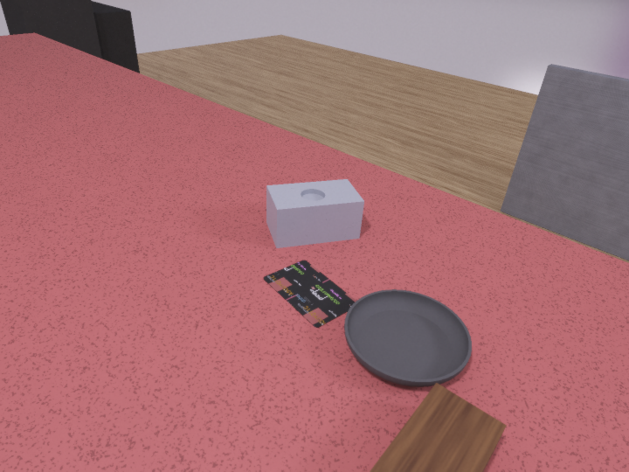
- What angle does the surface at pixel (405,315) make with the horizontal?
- 1°
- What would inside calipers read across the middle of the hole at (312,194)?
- 0.03 m
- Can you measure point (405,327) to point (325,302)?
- 0.08 m
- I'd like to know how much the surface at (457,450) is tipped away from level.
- 0°
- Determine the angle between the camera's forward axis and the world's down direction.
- 57°
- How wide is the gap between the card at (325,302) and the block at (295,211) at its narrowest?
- 0.03 m
